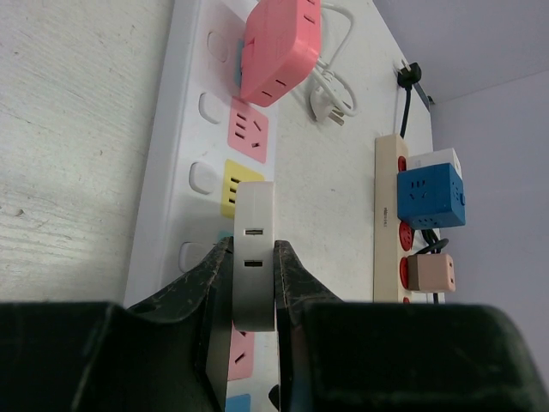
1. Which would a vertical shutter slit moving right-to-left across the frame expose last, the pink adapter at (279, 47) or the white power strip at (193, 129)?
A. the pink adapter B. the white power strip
B
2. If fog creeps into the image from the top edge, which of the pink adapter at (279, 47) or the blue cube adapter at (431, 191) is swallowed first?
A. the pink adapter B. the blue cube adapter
A
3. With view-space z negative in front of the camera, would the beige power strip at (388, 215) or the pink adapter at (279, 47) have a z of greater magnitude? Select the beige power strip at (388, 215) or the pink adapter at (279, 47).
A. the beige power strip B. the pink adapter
A
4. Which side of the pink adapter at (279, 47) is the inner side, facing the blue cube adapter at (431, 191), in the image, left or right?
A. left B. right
B
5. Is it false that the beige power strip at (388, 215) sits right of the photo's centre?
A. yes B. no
B
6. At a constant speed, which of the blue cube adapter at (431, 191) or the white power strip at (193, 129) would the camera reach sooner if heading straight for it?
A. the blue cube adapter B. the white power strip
B
